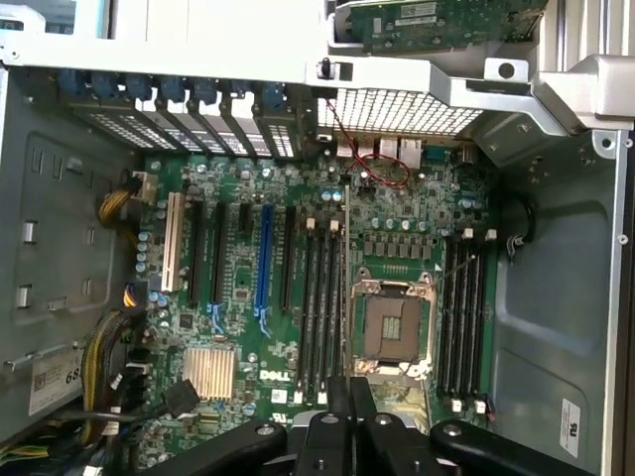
is the camera less than 10 centimetres away from point (15, 21) Nope
What's the z-distance of the socket at (393, 327) from the camera in cm? 34.7 centimetres
need distance point (37, 119) to the socket at (393, 327)
Report lengths in cm. 30.0 centimetres
how far is point (110, 154) from point (112, 342) in real life
Report lengths in cm. 14.8 centimetres
Is point (228, 347) less than 23 centimetres away from where the picture was taken? Nope
What depth does the camera see point (391, 380) at in cm? 33.9 centimetres
